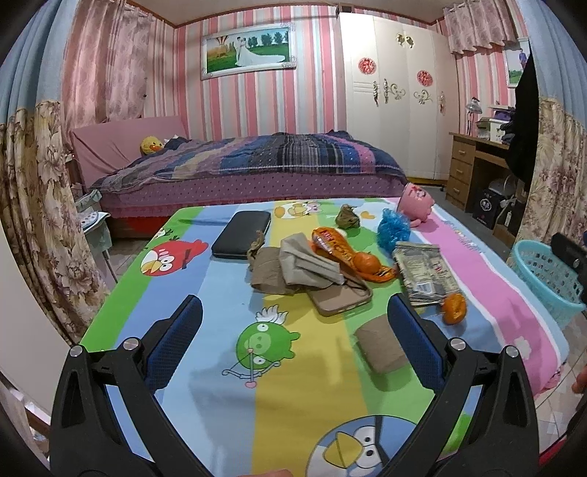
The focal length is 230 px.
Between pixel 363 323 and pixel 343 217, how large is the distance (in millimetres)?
226

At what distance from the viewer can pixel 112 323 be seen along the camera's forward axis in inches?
8.78

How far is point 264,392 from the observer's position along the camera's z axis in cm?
17.0

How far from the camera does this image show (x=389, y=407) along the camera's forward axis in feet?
0.47

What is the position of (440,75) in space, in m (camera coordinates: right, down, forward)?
(1.837, -1.985, 1.858)

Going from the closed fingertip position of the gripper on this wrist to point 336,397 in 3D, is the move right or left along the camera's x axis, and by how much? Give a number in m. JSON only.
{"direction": "right", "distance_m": 0.039}

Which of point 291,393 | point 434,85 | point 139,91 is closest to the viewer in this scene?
point 291,393

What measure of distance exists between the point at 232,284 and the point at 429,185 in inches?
115.24

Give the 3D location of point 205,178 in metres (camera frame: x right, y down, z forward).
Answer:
(-0.495, -0.307, 1.185)

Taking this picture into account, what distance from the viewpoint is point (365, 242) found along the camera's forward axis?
1.292 feet

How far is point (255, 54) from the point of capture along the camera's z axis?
2349 millimetres

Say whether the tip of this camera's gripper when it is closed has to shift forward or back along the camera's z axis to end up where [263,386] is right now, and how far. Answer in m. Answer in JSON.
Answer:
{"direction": "forward", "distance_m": 0.045}

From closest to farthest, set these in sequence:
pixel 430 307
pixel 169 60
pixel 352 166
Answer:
1. pixel 430 307
2. pixel 352 166
3. pixel 169 60

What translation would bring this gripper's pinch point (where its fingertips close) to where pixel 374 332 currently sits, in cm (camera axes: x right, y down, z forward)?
(8.0, 6.2, 6.7)

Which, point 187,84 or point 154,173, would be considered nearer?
point 154,173

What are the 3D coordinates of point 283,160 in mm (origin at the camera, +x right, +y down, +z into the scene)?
(-51, -391, 1174)

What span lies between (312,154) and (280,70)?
7.260 feet

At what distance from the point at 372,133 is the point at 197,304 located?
2.66 metres

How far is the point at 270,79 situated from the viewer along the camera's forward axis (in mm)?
2546

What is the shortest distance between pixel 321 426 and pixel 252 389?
7.2cm

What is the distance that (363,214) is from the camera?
490 mm

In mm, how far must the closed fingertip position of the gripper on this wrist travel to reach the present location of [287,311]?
145

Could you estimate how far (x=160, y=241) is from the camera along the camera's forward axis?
42.4 centimetres

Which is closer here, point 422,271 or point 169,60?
point 422,271

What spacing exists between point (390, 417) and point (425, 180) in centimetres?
296.8

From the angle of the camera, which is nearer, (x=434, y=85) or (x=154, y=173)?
(x=154, y=173)

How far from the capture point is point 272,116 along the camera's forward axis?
2800 millimetres
